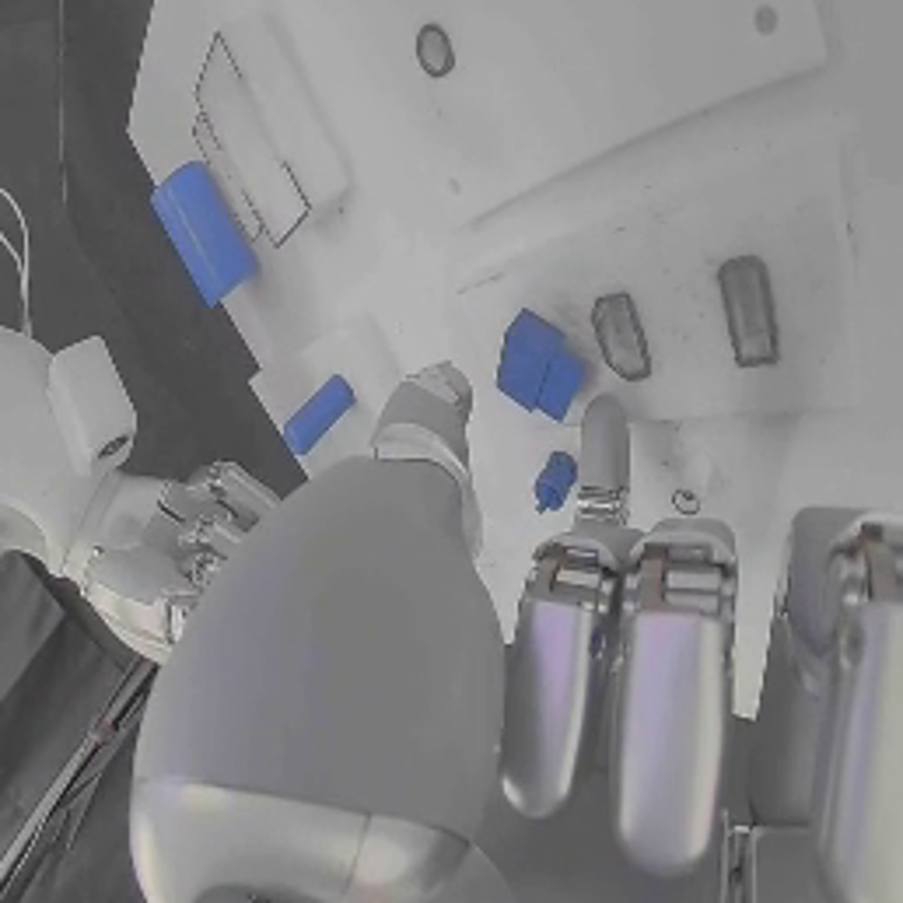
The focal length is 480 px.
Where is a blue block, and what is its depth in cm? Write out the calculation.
Location: (187, 204)
Edges: (173, 175), (233, 286)
Size in pixels = sqrt((233 - 173)^2 + (286 - 175)^2) = 126 px
Physical size: about 5.9 cm
Distance from the camera = focal length * physical size / size in pixels = 480 * 5.9 / 126 = 22.5 cm
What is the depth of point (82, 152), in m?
0.35
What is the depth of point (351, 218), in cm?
18.3
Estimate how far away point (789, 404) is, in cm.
11.3
